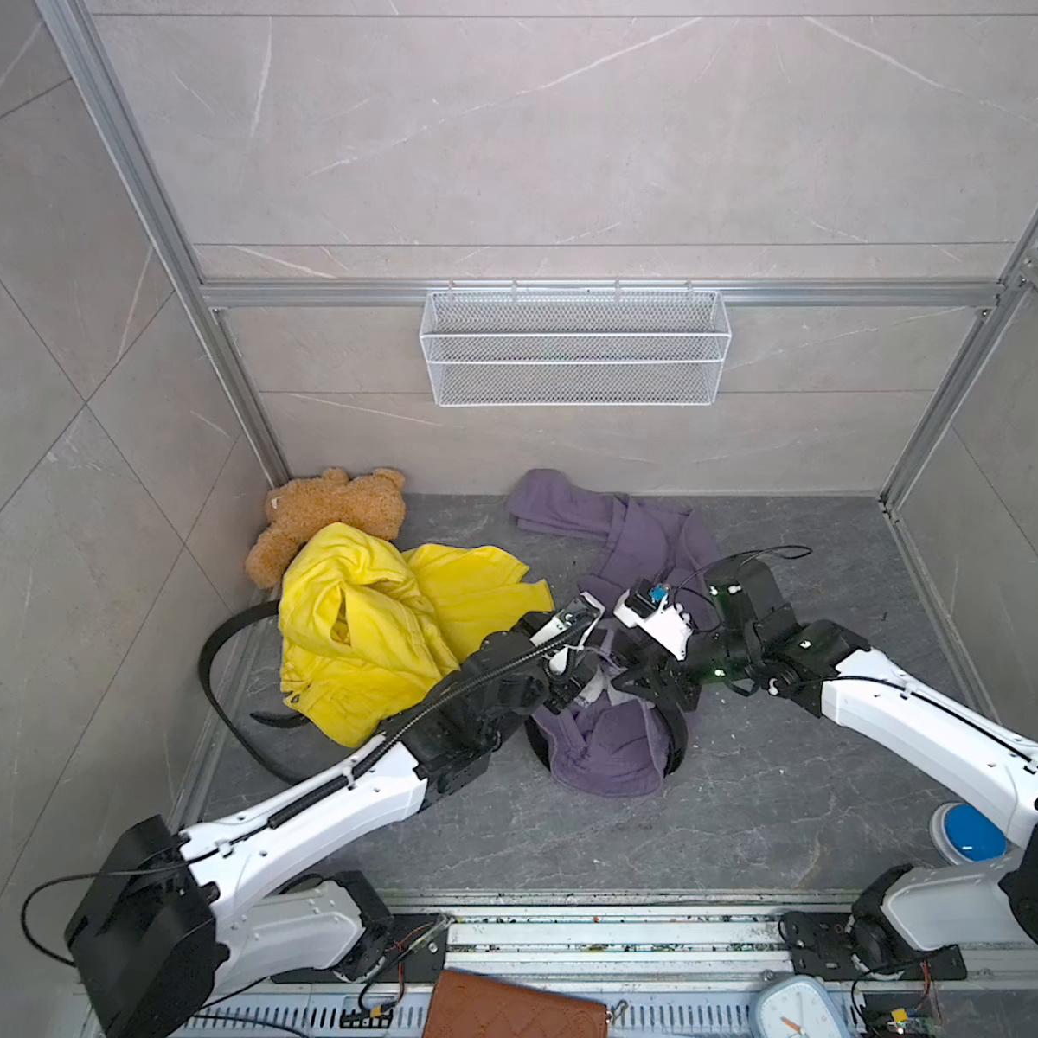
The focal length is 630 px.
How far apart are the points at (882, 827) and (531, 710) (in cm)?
54.1
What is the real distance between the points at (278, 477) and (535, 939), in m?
0.896
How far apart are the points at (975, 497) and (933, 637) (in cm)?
24.1
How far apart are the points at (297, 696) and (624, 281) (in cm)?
78.8
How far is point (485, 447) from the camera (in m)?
1.175
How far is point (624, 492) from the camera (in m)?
1.196
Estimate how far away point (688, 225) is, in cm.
87.0
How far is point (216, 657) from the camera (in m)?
1.020
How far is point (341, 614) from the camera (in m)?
0.863
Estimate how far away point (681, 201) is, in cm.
84.5
